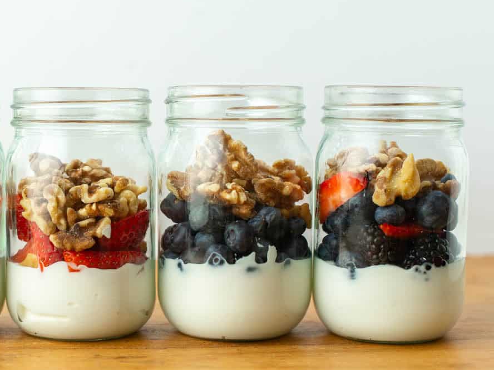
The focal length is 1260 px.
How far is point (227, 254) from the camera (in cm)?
62.8
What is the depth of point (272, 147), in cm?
65.0
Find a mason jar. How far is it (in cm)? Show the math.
Position in the image: (391, 214)
Edge pixels: (387, 341), (395, 88)
Size in the image = √((395 - 387)² + (341 - 88)²) = 253 px
True size ≈ 12.7 cm
Distance = focal length × true size / size in the image = 1260 × 12.7 / 253 = 63.2 cm
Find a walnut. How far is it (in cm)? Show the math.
Position in the image: (82, 234)
Edge pixels: (53, 244), (110, 225)
Size in the image = √((110 - 53)² + (244 - 225)²) = 60 px
True size ≈ 3.0 cm
Distance = focal length × true size / size in the image = 1260 × 3.0 / 60 = 63.0 cm
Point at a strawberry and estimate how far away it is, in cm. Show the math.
Position in the image: (102, 259)
Edge pixels: (64, 259), (147, 258)
Size in the image = √((147 - 64)² + (259 - 258)²) = 83 px
True size ≈ 4.1 cm
Distance = focal length × true size / size in the image = 1260 × 4.1 / 83 = 62.2 cm
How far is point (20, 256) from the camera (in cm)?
64.9
